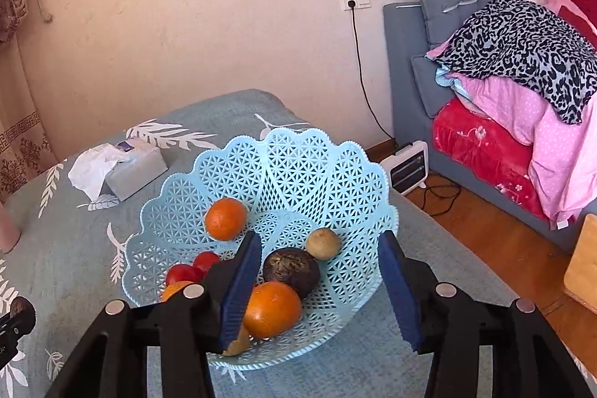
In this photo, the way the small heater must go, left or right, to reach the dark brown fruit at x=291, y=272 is left.
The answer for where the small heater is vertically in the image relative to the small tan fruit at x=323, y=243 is up.
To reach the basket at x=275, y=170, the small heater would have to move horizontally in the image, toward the left.
